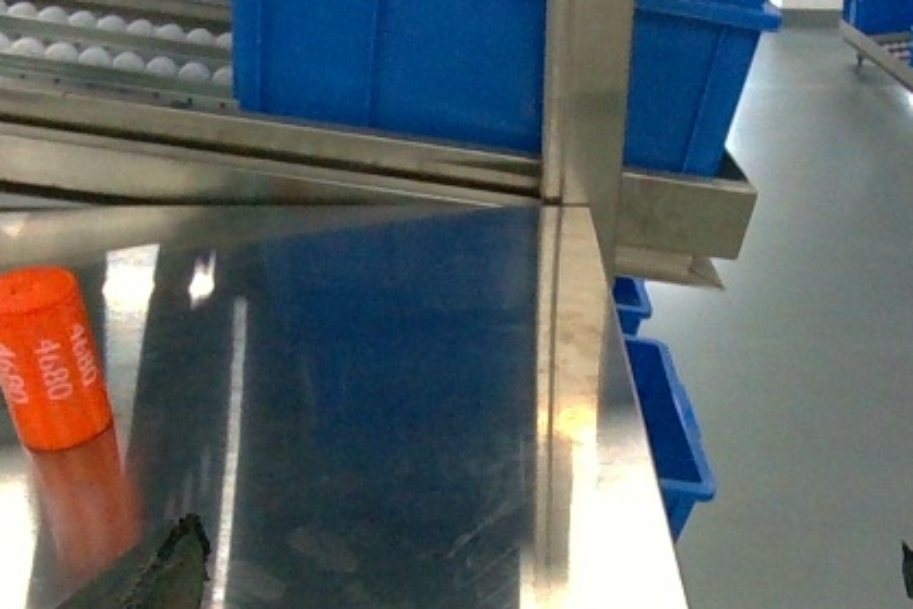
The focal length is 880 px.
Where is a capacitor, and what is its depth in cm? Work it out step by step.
Position in the image: (44, 359)
Endpoints: (17, 269), (76, 445)
Size in pixels = √((76 − 17)² + (445 − 269)²) = 186 px
Actual size ≈ 9.4 cm
Depth = focal length × actual size ÷ size in pixels = 880 × 9.4 ÷ 186 = 44.5 cm
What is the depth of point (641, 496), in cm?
42.1
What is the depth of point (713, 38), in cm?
74.6
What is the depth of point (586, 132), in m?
0.70
